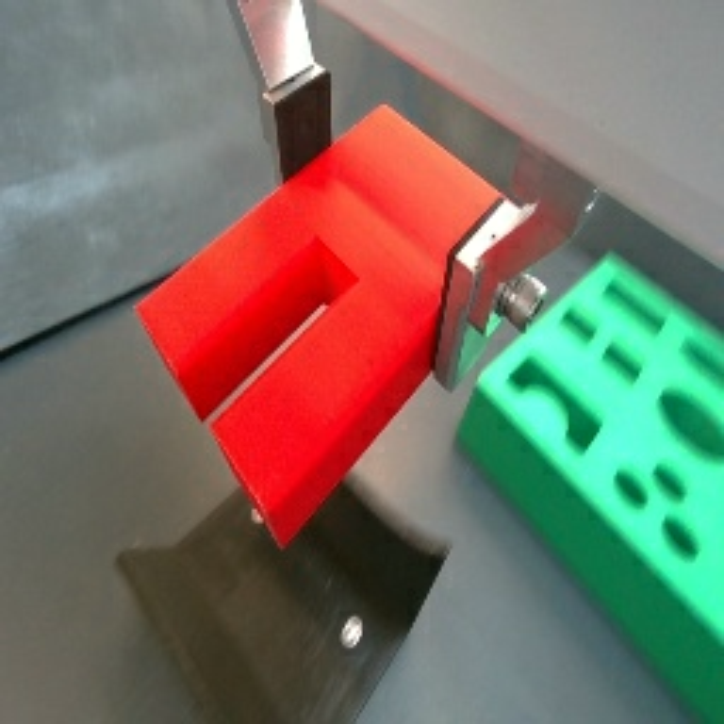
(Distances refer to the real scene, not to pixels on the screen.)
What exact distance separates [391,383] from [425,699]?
178 mm

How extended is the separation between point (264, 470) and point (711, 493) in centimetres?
31.5

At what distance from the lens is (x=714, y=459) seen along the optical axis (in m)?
0.328

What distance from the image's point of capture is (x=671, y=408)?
34.8cm

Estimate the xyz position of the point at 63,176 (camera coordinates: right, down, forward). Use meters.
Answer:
(-0.220, -0.106, 0.332)

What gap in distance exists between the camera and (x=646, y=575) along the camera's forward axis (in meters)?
0.253

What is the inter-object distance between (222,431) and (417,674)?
0.618 feet

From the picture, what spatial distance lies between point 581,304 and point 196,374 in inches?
13.89

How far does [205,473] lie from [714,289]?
50.9cm

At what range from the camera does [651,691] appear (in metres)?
0.260

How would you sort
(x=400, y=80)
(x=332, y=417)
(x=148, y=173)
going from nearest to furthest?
(x=332, y=417)
(x=148, y=173)
(x=400, y=80)

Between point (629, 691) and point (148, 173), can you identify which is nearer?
point (629, 691)

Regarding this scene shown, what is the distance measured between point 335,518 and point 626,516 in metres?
0.175

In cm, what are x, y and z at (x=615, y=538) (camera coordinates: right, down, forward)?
(15.6, 7.9, 26.1)

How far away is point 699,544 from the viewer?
0.261m

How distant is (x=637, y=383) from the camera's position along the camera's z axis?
33.4 centimetres

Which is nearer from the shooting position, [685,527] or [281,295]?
[281,295]

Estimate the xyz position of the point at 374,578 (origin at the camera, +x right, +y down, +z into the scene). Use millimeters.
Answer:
(12, 92, 249)

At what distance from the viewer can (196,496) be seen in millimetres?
277

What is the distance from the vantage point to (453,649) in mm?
253

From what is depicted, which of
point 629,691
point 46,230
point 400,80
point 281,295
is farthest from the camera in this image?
point 400,80

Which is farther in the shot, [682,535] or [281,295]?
[682,535]

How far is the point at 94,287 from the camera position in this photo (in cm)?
33.8
